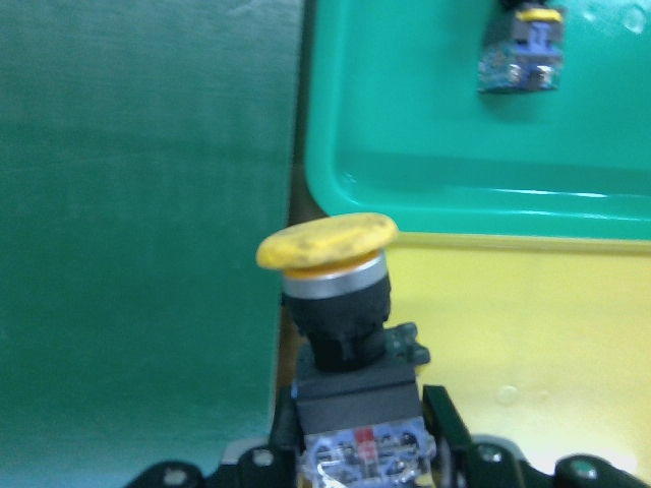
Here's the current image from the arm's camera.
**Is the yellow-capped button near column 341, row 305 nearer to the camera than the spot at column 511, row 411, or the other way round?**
yellow-capped button near column 341, row 305

